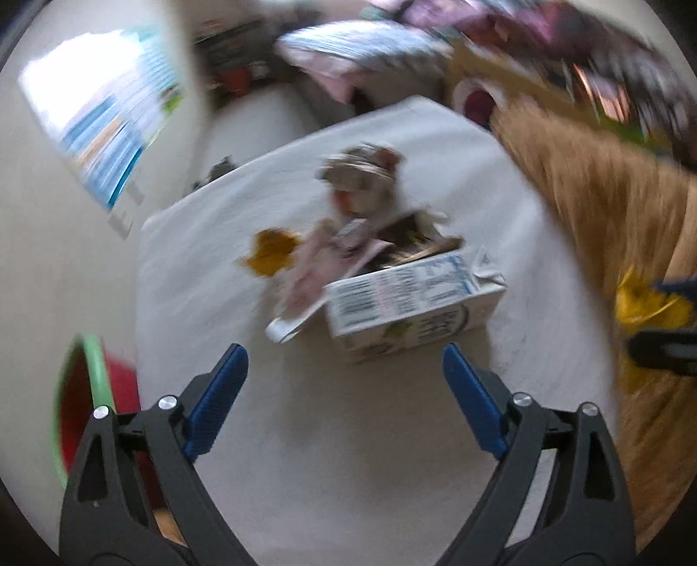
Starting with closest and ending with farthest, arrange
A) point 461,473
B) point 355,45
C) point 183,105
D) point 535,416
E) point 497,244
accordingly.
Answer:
1. point 535,416
2. point 461,473
3. point 497,244
4. point 355,45
5. point 183,105

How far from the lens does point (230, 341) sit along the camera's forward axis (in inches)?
8.10

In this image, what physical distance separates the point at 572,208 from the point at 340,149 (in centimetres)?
28.2

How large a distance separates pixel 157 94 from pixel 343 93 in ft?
3.42

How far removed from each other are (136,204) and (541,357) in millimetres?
1024

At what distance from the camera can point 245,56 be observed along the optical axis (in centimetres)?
171.7

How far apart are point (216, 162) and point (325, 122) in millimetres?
653

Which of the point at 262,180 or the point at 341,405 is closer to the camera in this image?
the point at 341,405

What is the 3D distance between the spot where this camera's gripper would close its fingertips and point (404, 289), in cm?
4.7

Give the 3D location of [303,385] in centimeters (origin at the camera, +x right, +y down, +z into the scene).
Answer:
(-3.1, 7.9, 17.9)

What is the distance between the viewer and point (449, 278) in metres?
0.15

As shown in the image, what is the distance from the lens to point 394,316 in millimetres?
142

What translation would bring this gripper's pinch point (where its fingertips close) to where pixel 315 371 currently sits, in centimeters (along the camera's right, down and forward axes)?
(-2.2, 3.5, 5.3)

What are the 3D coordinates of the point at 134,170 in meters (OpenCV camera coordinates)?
(-0.740, -0.363, 0.661)

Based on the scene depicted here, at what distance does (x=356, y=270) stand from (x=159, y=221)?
316 mm

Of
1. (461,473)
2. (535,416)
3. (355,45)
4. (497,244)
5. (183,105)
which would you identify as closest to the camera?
(535,416)

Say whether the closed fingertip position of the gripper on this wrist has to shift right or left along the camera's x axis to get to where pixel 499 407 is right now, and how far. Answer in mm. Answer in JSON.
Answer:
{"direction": "right", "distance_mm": 47}

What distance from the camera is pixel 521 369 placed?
0.16 m

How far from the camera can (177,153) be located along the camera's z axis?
102.3cm

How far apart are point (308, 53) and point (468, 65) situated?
68.5 centimetres

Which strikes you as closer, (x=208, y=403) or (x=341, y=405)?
(x=208, y=403)

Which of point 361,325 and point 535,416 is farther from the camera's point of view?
point 361,325

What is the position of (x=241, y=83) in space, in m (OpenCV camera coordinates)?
(-0.930, -1.696, 1.802)

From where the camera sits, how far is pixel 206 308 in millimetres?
228

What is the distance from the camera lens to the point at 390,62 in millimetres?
474

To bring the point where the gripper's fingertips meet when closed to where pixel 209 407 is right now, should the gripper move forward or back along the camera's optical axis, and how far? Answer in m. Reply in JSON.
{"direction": "back", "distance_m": 0.060}

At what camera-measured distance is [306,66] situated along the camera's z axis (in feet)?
2.63
